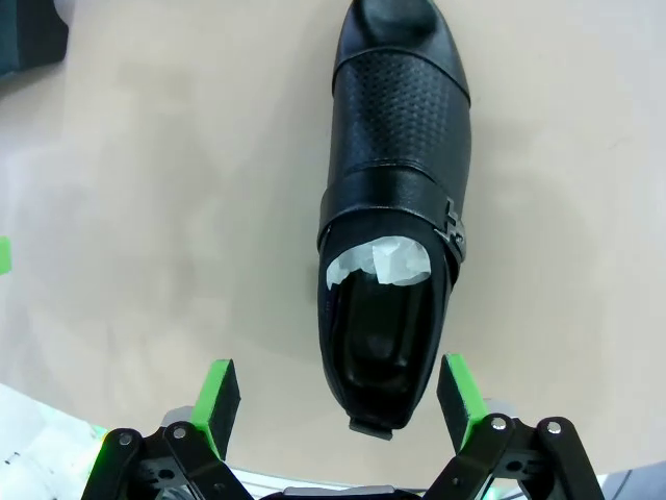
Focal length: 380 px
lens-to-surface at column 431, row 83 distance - 17.9cm
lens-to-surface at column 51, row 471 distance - 43.7cm
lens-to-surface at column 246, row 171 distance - 26.5cm
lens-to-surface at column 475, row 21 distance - 21.1cm
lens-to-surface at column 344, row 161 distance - 17.9cm
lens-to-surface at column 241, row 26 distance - 23.8cm
